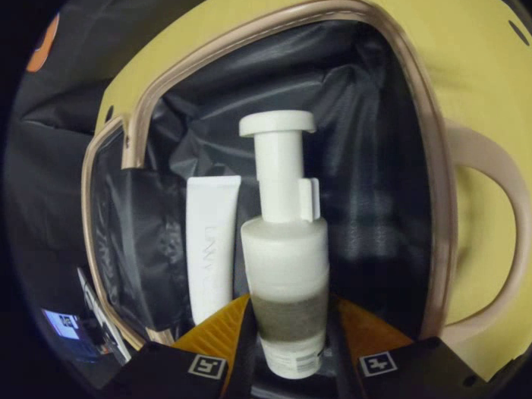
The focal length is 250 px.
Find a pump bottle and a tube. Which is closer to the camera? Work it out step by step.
Pump bottle: at (283, 245), depth ≈ 9.3 cm
Tube: at (211, 245), depth ≈ 20.7 cm
Compare the depths: 9.3 < 20.7
Closer: pump bottle
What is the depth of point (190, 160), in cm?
23.0
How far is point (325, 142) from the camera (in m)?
0.17
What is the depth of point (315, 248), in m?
0.10
